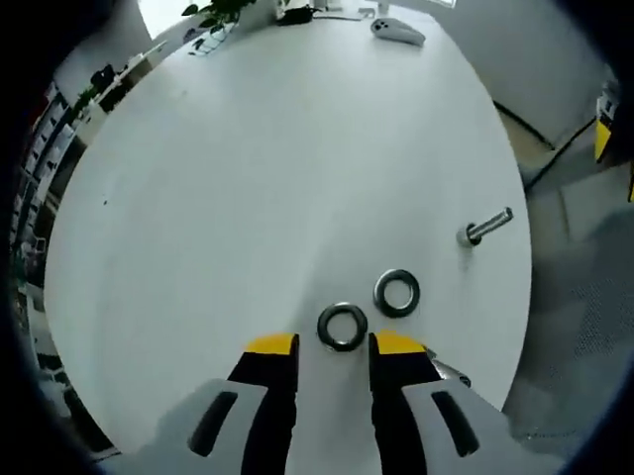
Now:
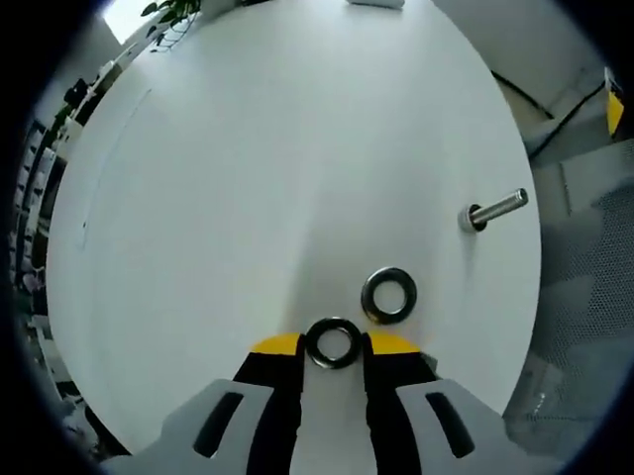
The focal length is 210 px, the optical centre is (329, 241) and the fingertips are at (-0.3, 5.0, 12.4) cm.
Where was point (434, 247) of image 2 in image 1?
[435, 257]
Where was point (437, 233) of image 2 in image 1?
[438, 244]
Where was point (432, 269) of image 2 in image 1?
[432, 276]
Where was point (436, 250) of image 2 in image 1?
[437, 259]
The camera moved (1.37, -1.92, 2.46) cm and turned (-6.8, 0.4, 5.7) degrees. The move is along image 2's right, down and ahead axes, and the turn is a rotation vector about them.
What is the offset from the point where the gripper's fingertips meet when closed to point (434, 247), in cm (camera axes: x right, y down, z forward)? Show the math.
Same point in image 1: (435, 257)
Lens distortion: small
Corrected for the turn = (435, 257) rotated by (6.8, -0.4, -5.7) degrees = (433, 222)
Disparity in y = 222 - 247 = -25 px
Pixels from centre = 222 - 241 = -19 px
Depth = (focal length · move down - pixels from centre · move ahead) / disparity = (210 · (-1.92) - (-19) · 2.46) / (-25) = (-403.2 - (-46.74)) / (-25) = -356.46 / (-25) = 14.3 cm
Right of the camera ≈ 7.9 cm
Down from the camera ≈ 0.5 cm
Offset = (right, down, depth) - fingertips = (7.9, 0.5, 14.3) - (-0.3, 5.0, 12.4) = (8.2, -4.5, 1.9) cm
Would the fingertips close on that exact spot? no
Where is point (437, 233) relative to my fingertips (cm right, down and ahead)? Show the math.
Same point in image 1: (438, 244)
Lens distortion: small
Corrected for the turn = (438, 244) rotated by (6.8, -0.4, -5.7) degrees = (436, 208)
Disparity in y = 208 - 233 = -25 px
Pixels from centre = 208 - 241 = -33 px
Depth = (focal length · move down - pixels from centre · move ahead) / disparity = (210 · (-1.92) - (-33) · 2.46) / (-25) = (-403.2 - (-81.18)) / (-25) = -322.02 / (-25) = 12.9 cm
Right of the camera ≈ 7.3 cm
Down from the camera ≈ -0.6 cm
Offset = (right, down, depth) - fingertips = (7.3, -0.6, 12.9) - (-0.3, 5.0, 12.4) = (7.6, -5.6, 0.5) cm
Would the fingertips close on that exact spot? no
